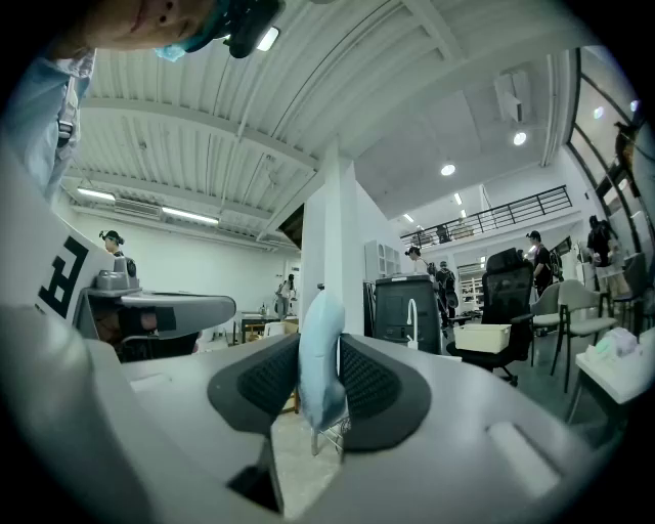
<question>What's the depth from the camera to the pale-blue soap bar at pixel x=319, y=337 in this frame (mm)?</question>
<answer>Somewhere near 89 millimetres.</answer>
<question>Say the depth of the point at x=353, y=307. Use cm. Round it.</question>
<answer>Estimated at 111 centimetres.</answer>
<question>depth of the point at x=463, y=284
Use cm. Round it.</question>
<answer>Approximately 408 centimetres.</answer>
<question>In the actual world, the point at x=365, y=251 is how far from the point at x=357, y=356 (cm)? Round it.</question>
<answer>I'd say 280 centimetres.</answer>
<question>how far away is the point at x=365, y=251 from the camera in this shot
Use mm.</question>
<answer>Close to 2783 millimetres.</answer>
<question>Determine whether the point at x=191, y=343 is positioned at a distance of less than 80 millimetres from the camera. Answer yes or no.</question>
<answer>no</answer>
